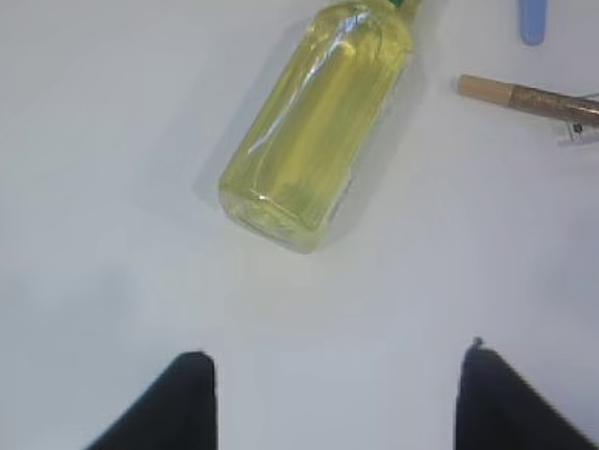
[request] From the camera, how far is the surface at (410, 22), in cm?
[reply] 44.4 cm
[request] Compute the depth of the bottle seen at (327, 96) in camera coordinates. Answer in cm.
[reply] 40.2 cm
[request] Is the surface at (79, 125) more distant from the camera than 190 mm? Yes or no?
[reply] yes
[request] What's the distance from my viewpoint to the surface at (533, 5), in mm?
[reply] 482 mm
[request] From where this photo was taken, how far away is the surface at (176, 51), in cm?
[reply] 47.3 cm
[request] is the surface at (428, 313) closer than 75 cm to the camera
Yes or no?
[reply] yes
